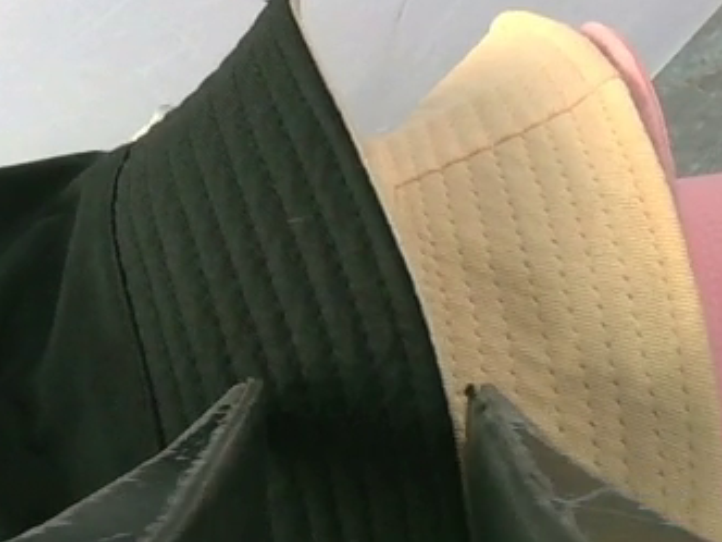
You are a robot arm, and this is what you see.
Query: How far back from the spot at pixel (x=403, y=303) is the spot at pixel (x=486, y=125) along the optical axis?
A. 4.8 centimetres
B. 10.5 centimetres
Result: A. 4.8 centimetres
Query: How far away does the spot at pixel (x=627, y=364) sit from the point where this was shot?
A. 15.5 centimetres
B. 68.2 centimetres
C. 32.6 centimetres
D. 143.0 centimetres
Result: A. 15.5 centimetres
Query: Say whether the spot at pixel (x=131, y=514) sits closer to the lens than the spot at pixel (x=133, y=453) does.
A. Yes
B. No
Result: A. Yes
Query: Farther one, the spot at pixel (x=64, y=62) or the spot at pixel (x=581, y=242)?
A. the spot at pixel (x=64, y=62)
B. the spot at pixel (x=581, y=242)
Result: A. the spot at pixel (x=64, y=62)
